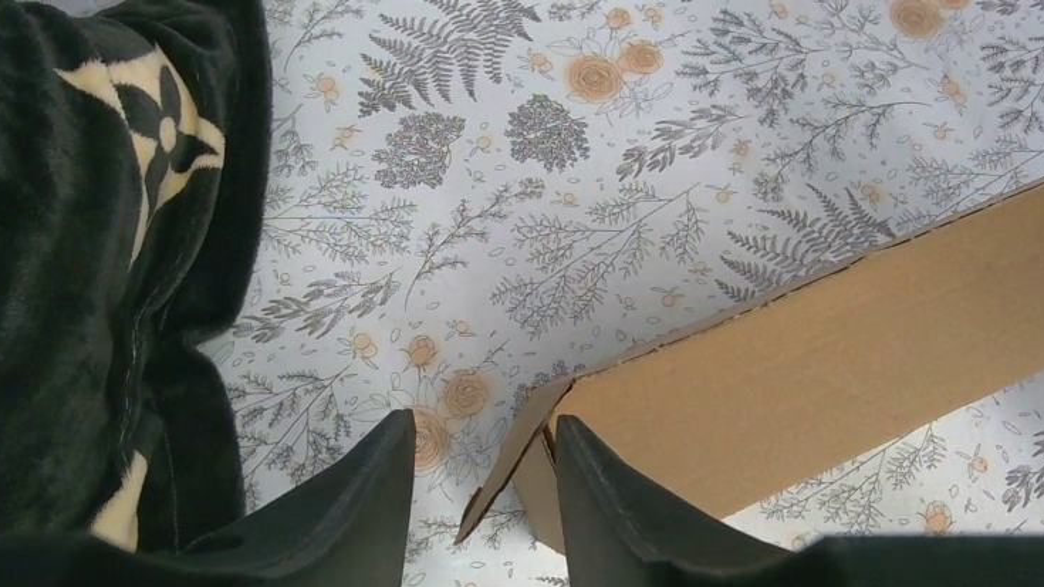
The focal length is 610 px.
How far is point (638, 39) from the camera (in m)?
0.456
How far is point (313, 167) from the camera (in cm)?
41.8
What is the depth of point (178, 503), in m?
0.353
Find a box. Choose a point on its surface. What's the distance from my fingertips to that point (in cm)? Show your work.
Where the fingertips would meet: at (488, 424), depth: about 14.9 cm
Box: at (956, 311), depth: about 21.2 cm
Ahead = object depth - fingertip depth = 21.2 - 14.9 = 6.3 cm
Right of the fingertips: about 16.3 cm
Down from the fingertips: about -3.1 cm
Distance = sqrt(ahead^2 + right^2 + down^2) = sqrt(6.3^2 + 16.3^2 + (-3.1)^2) = 17.7 cm
